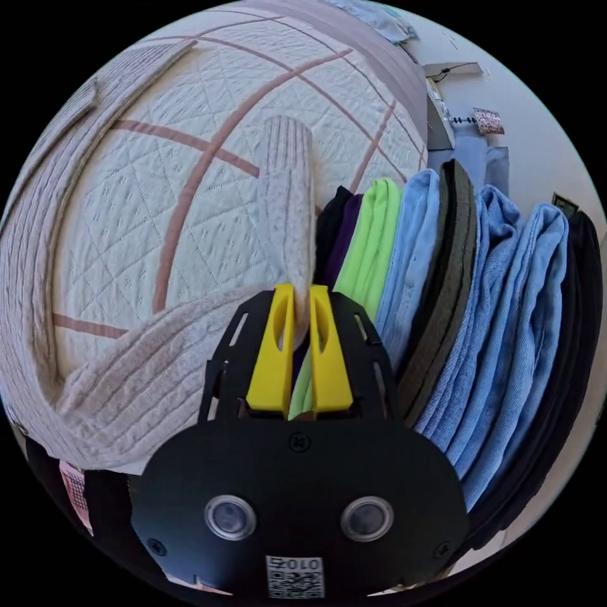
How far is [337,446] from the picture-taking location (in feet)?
0.141

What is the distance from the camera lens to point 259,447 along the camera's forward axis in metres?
0.042

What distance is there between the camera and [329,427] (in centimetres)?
4.8
